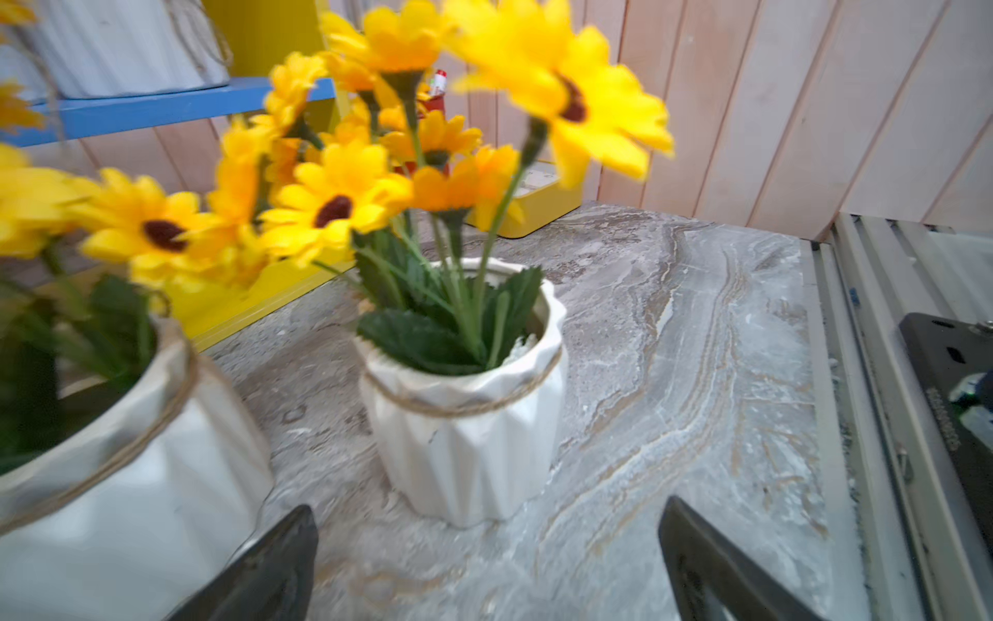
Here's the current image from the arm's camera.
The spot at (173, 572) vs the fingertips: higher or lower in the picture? The spot at (173, 572) is lower in the picture.
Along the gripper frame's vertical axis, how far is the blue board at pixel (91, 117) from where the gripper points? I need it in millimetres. In the end effector's frame, the vertical correction needed to align with the blue board at pixel (91, 117) is 94 mm up.
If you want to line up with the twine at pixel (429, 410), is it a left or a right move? Left for the twine at pixel (429, 410).
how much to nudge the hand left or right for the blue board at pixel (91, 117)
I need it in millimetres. 199 mm left, more or less.
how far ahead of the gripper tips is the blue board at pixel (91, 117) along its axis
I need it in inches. The blue board at pixel (91, 117) is 5 in ahead.
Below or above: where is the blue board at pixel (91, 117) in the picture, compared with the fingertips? In the picture, the blue board at pixel (91, 117) is above the fingertips.
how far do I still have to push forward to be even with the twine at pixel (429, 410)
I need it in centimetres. Around 3 cm forward.
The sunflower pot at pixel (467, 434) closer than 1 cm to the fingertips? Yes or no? no
